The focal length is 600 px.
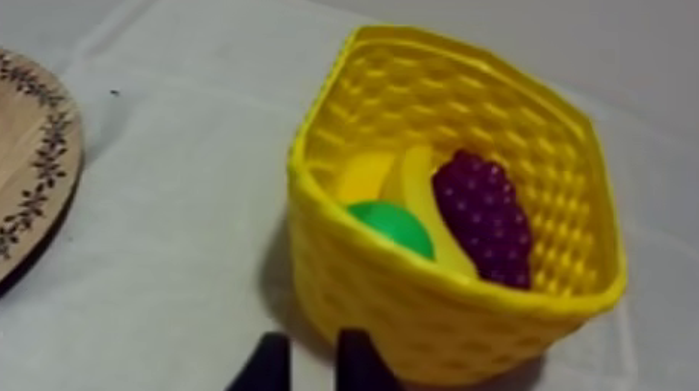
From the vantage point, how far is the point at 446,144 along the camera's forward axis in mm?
440

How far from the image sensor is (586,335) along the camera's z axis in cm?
37.7

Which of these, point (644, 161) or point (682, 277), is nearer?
point (682, 277)

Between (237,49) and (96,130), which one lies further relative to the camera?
(237,49)

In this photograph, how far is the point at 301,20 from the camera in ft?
1.91

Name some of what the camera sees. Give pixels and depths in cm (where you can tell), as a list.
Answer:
- banana (418, 190): 38.4 cm
- grapes (481, 214): 37.1 cm
- pear (392, 228)

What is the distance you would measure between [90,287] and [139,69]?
0.720ft

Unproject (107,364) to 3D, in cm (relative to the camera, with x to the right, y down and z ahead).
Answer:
(-12.1, 8.4, 27.2)

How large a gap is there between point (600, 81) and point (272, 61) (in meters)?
0.37

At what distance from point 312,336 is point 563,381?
16.3 centimetres

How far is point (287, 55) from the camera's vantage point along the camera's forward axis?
528 millimetres

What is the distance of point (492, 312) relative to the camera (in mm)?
247

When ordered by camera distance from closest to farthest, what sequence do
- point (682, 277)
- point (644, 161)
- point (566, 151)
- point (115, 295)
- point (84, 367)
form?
1. point (84, 367)
2. point (115, 295)
3. point (566, 151)
4. point (682, 277)
5. point (644, 161)

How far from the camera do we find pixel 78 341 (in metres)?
0.28

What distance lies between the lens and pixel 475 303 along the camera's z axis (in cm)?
24.4

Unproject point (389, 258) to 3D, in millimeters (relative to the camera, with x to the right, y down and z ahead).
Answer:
(16, 26, 240)

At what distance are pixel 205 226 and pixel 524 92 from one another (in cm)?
23.4

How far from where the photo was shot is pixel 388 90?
415mm
